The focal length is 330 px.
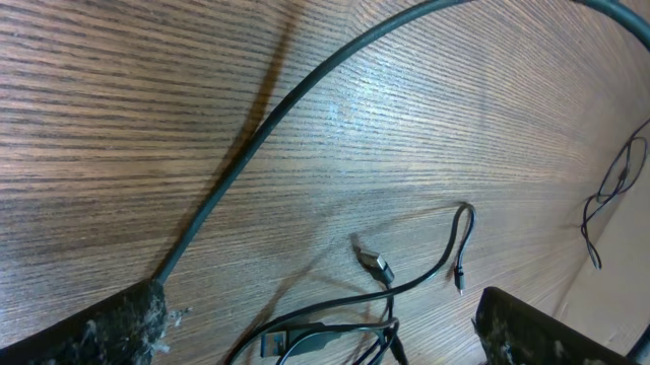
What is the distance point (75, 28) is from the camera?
0.257ft

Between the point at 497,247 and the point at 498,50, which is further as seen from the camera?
the point at 497,247

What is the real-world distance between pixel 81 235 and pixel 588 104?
0.422 metres

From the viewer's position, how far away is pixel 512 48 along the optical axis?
200mm

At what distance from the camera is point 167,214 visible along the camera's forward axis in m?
0.111

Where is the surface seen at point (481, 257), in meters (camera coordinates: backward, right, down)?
(-0.318, 0.151, 0.072)

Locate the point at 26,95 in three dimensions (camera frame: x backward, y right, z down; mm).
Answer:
(-78, -71, -21)

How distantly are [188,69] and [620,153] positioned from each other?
25.86 inches

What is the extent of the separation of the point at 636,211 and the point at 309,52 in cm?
91.5

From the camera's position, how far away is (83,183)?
9.2cm

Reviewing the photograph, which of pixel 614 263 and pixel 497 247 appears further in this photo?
pixel 614 263

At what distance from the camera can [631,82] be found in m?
0.389

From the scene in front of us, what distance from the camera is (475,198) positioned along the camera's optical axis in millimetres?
255

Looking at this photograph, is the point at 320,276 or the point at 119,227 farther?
the point at 320,276

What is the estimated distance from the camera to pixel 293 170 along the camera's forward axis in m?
0.136

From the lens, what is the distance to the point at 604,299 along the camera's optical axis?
0.751 m

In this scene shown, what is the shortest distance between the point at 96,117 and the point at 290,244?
9.2cm
